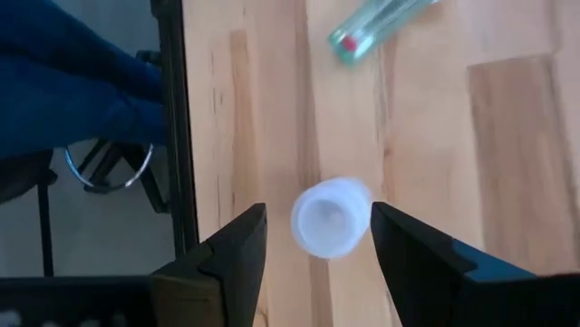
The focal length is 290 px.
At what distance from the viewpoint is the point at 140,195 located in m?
1.217

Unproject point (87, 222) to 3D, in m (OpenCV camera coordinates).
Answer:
(-0.943, 0.267, 1.313)

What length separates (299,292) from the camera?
0.628ft

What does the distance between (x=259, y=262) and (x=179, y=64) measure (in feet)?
0.589

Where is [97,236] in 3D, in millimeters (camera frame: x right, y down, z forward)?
(-888, 325, 1299)

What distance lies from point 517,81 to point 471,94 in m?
0.022

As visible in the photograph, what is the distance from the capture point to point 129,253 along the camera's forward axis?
4.096ft

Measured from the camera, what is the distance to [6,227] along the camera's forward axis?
58.60 inches

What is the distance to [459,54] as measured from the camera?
0.526 feet

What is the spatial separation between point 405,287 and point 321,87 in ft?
0.435

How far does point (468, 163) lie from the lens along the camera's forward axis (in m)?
0.160

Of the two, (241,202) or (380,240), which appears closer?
(380,240)

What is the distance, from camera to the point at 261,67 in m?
0.196

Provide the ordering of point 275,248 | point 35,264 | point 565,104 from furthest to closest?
point 35,264
point 275,248
point 565,104

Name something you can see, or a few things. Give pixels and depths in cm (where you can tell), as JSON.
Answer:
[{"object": "green bottle", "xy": [376, 25], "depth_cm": 16.6}, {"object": "white-capped clear bottle", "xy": [330, 216]}]

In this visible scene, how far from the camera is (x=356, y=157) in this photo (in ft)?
0.585

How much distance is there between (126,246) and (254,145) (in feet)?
4.317

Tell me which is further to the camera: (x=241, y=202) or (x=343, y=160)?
(x=241, y=202)
